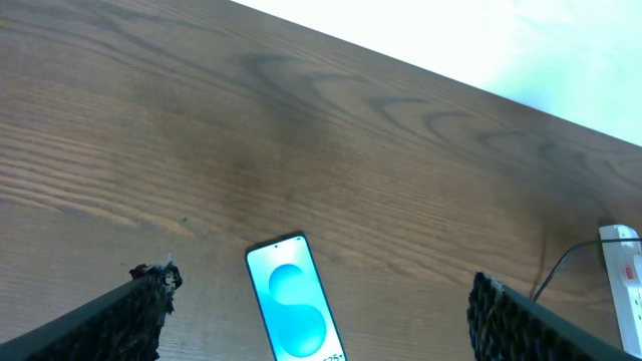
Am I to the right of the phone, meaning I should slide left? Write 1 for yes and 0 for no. 1
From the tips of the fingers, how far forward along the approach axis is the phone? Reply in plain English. 22 cm along the approach axis.
